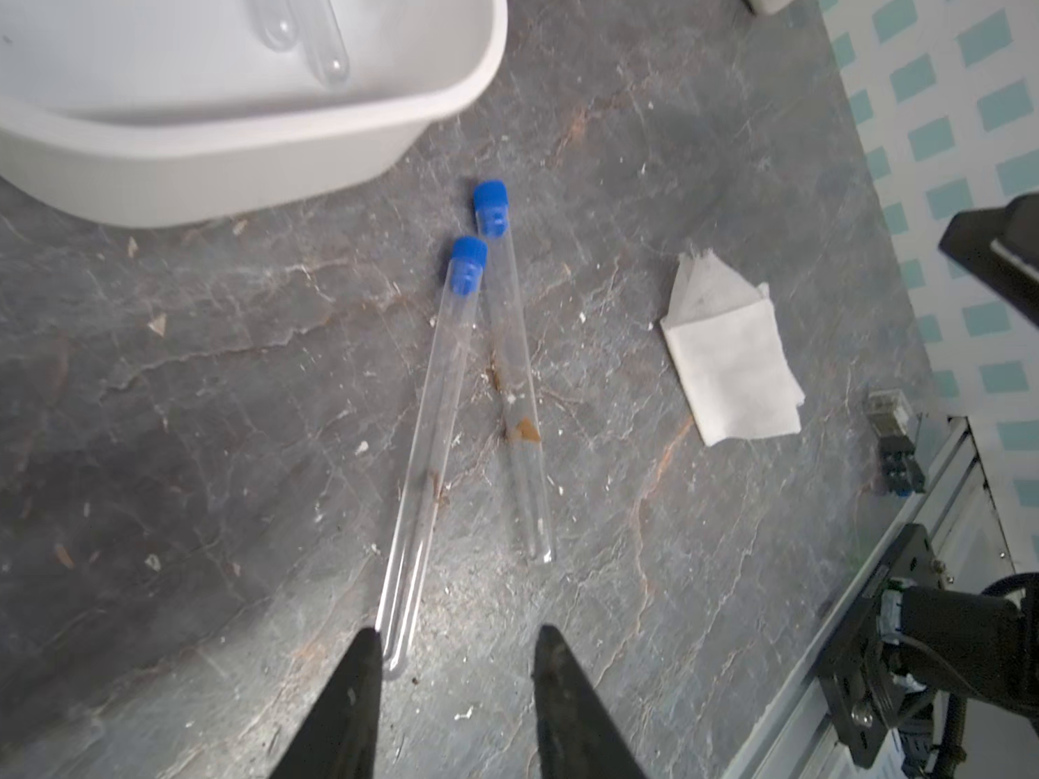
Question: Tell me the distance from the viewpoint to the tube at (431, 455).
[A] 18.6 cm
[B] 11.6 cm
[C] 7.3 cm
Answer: A

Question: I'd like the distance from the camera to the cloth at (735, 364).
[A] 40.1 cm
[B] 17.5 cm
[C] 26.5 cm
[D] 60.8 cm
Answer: C

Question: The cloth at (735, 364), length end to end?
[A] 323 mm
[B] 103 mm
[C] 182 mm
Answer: B

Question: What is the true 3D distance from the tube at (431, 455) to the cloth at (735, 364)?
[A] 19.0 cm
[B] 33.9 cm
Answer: A

